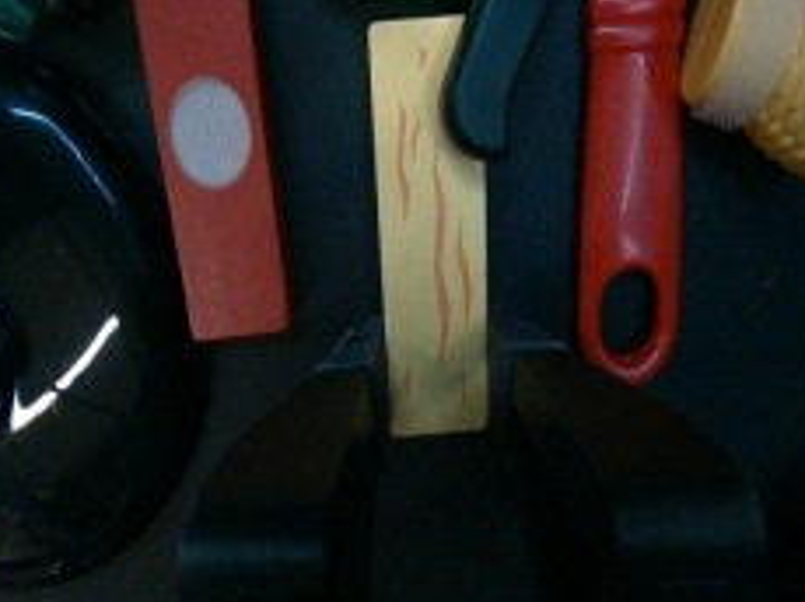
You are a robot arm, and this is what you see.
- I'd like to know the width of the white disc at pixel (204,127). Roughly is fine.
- 18 millimetres
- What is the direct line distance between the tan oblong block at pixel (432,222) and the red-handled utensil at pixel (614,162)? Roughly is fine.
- 42 millimetres
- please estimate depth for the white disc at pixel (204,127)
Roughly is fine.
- 121 millimetres
